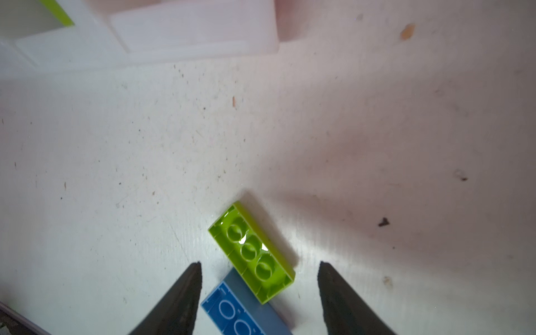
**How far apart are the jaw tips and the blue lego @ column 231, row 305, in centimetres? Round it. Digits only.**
6

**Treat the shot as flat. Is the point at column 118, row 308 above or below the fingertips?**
below

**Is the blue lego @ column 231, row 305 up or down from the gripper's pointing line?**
down

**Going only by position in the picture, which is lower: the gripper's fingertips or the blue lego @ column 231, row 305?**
the blue lego @ column 231, row 305

